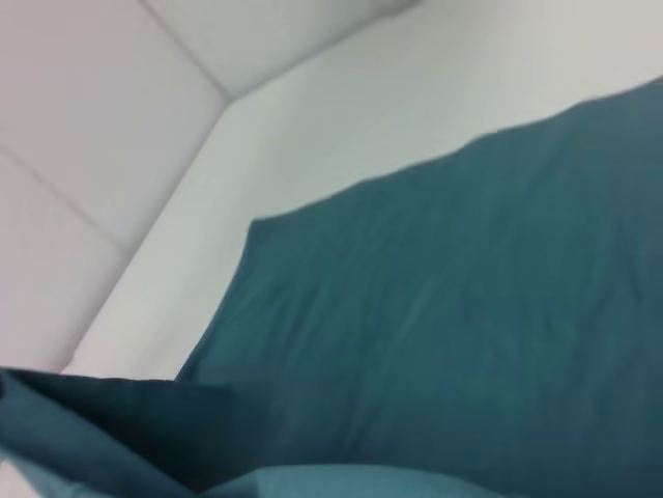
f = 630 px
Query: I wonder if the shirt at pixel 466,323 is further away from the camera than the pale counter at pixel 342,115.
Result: no
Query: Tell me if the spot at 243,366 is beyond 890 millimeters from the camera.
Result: no
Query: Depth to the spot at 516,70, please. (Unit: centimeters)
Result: 64.8 centimeters
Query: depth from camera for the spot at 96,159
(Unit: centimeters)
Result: 101.0 centimeters
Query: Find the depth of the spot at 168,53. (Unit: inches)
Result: 44.5 inches
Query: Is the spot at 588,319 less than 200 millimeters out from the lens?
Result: no
